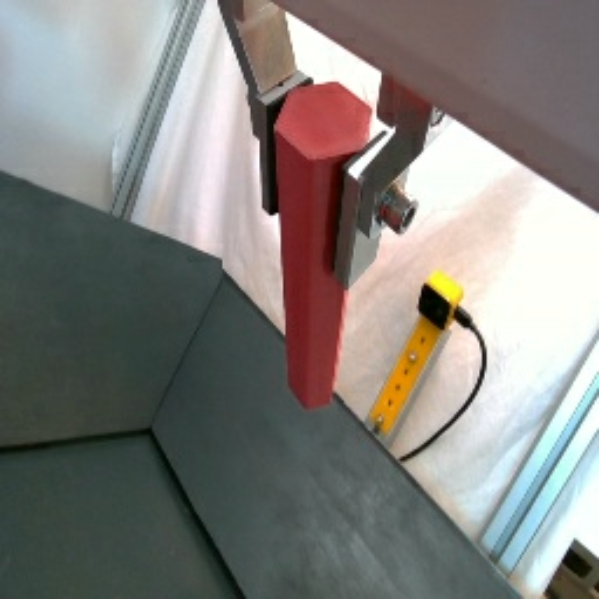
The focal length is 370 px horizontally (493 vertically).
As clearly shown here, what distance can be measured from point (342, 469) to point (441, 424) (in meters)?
0.166

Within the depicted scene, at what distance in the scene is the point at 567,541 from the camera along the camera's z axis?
41.1 centimetres

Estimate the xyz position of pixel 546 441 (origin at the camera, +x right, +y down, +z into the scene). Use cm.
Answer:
(28.7, 11.8, 41.0)

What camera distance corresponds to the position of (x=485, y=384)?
0.481 m

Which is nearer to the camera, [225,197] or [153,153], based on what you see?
[225,197]

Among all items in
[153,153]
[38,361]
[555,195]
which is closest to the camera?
[38,361]

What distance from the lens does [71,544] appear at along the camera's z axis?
12.63 inches

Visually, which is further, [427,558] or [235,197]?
[235,197]

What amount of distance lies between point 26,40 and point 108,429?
69.3cm

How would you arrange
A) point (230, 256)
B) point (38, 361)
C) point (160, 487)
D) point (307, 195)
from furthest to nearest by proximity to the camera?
1. point (230, 256)
2. point (160, 487)
3. point (38, 361)
4. point (307, 195)

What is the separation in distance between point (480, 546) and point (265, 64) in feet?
1.562

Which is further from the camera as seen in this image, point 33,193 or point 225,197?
point 225,197

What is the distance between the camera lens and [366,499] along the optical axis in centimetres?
41.6

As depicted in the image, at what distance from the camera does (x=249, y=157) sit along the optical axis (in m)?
0.730

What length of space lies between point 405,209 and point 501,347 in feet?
1.459

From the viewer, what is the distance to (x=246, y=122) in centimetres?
75.0

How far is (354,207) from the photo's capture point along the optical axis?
114 mm

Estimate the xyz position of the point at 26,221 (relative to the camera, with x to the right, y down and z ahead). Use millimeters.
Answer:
(-279, -64, 381)

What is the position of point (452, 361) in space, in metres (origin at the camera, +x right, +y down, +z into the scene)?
(0.226, 0.063, 0.515)

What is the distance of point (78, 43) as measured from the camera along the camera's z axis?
0.810 meters

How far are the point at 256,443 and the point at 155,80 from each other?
764mm

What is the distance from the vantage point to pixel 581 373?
0.399 meters

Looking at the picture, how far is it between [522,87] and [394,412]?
18.67 inches
